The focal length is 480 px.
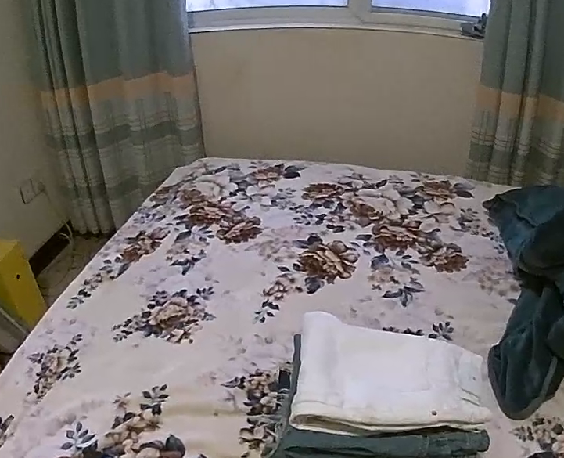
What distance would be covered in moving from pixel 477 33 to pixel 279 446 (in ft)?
5.300

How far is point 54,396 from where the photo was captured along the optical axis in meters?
0.893

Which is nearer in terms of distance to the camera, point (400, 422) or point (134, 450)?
point (400, 422)

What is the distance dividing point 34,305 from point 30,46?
3.964ft

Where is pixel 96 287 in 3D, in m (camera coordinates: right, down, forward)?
(-0.507, 0.145, 1.226)

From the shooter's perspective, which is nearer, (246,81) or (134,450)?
(134,450)

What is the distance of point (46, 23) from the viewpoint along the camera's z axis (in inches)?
70.89

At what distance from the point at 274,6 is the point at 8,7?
1.198 meters

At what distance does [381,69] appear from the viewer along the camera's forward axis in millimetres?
1734

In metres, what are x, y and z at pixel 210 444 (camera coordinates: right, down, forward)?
(-0.132, 0.376, 0.777)

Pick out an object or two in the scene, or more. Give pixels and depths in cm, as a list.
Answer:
- pants (381, 406): 61.4 cm

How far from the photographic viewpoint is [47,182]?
2220 mm

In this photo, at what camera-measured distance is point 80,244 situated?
2.335 m

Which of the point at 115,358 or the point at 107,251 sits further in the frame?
the point at 107,251

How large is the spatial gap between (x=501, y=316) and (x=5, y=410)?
1.164 meters

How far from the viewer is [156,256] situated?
1318 millimetres

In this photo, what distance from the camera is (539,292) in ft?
3.368

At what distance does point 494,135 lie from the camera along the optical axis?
5.393 feet
